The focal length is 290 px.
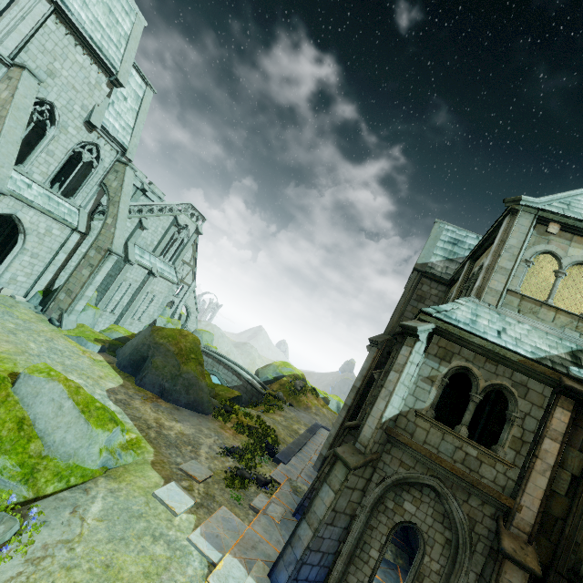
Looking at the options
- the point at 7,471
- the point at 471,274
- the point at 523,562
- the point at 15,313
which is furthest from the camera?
the point at 15,313

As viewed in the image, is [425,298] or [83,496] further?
[425,298]

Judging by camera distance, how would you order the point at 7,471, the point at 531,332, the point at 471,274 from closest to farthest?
the point at 7,471 < the point at 531,332 < the point at 471,274

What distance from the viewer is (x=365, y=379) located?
1797 cm

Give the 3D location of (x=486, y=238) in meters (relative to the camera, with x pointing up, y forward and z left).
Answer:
(2.32, 12.69, -8.50)

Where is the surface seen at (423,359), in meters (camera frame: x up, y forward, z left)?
(-2.07, 8.88, -4.01)

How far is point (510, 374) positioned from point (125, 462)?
1229 cm

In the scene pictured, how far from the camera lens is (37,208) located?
1797 centimetres

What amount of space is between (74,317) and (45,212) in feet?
22.4

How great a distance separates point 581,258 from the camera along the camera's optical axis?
9.70 m

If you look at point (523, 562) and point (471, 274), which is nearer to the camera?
point (523, 562)

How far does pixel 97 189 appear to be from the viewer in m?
21.2

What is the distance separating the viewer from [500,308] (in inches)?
380

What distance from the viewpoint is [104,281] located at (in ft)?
82.1

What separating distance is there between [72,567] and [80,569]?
0.52ft

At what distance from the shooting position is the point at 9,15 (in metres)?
14.4

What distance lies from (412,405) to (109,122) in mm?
24906

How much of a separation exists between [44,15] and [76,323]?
55.6 ft

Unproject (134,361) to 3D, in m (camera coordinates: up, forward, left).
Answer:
(-4.11, 17.20, 9.27)

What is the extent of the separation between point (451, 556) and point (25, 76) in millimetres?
25863

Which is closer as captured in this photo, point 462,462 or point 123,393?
point 462,462

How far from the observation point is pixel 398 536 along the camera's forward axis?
46.2 ft

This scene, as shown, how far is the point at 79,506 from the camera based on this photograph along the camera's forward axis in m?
7.19
